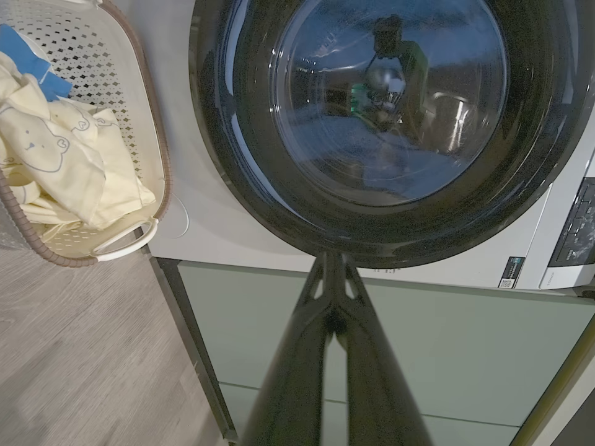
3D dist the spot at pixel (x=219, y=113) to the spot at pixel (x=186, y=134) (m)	0.10
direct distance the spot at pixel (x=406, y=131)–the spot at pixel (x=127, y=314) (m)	0.64
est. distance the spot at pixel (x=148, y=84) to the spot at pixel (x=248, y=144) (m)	0.17
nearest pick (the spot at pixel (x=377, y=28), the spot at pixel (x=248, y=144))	spot at pixel (x=377, y=28)
